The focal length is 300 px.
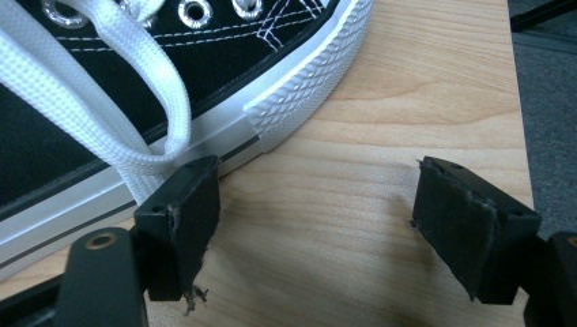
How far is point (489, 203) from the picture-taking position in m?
0.064

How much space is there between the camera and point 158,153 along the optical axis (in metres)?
0.084

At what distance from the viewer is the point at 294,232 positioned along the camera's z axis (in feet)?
0.345

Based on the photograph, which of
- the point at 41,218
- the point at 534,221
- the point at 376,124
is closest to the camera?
the point at 534,221

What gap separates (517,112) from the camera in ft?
0.422

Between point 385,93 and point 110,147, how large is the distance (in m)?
0.112

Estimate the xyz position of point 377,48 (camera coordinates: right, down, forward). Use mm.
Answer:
(45, -57, 147)

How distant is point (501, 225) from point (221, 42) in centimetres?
8.8

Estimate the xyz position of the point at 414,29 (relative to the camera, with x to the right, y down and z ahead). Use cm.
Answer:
(6.6, -7.0, 15.3)

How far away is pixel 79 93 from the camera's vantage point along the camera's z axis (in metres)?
0.070

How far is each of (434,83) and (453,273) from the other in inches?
3.67

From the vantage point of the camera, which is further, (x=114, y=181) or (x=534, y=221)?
(x=114, y=181)

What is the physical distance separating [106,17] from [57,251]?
0.078 meters

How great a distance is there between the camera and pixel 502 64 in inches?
5.58

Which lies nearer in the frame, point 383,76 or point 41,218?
point 41,218

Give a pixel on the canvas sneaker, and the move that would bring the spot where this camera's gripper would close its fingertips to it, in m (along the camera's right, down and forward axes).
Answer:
(170,75), offset (-0.041, -0.030, -0.032)

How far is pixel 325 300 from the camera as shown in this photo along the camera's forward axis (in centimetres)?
9.5

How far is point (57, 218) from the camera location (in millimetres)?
85
